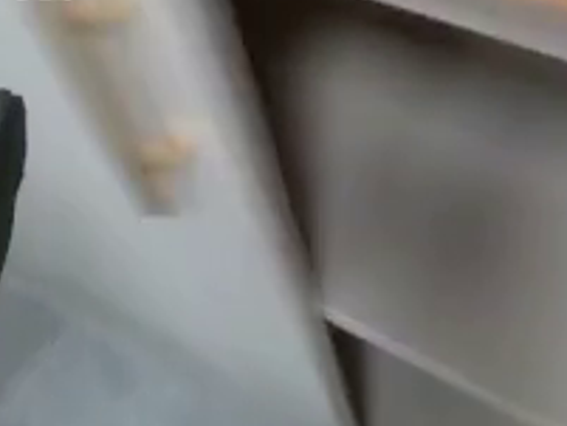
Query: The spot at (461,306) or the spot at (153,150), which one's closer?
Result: The spot at (153,150).
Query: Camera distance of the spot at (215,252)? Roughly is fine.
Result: 537 millimetres.
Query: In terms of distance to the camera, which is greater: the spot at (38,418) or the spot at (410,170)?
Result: The spot at (38,418).
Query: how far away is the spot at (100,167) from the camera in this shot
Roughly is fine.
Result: 538 millimetres.
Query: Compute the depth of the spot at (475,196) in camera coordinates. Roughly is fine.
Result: 617 millimetres.
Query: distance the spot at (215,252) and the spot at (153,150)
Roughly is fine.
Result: 112 millimetres.
